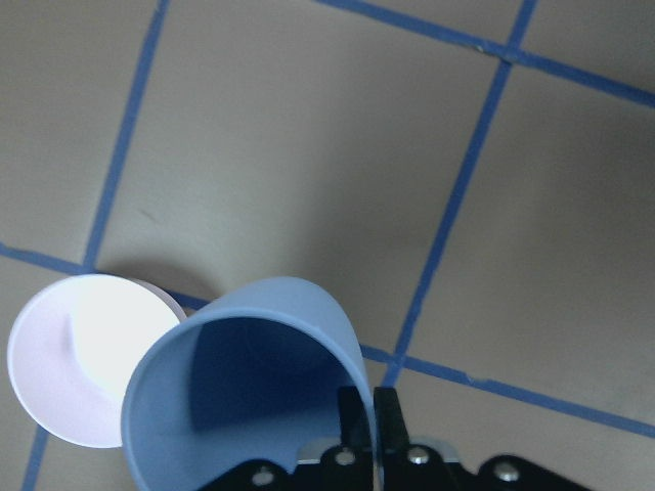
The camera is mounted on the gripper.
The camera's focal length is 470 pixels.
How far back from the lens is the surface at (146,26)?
Close to 31.7 centimetres.
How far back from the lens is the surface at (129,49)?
Close to 31.9 centimetres.
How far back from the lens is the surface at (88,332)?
Close to 33.7 centimetres.
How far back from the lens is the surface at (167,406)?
Close to 18.5 centimetres.
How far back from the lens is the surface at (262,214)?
Close to 33.1 centimetres.
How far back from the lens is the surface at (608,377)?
Close to 34.4 centimetres.
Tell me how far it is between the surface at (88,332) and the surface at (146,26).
21.6 centimetres
